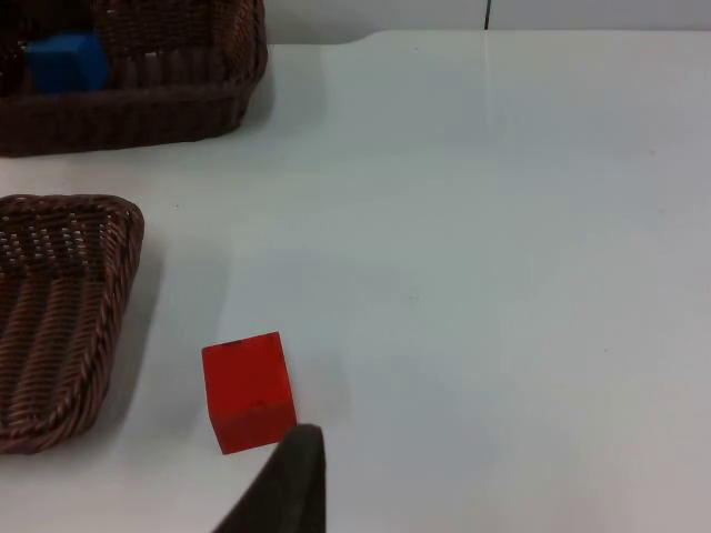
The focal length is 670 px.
Along whichever side is longest, how long is the red cube at (x=250, y=402)?
=> Approx. 6.6 centimetres.
need width of the red cube at (x=250, y=402)
=> Approx. 4.7 centimetres.
How much is the distance from the red cube at (x=250, y=402) to the blue cube at (x=68, y=61)?
=> Approx. 39.5 centimetres.
What is the depth value of the red cube at (x=250, y=402)?
=> Approx. 38.7 centimetres.
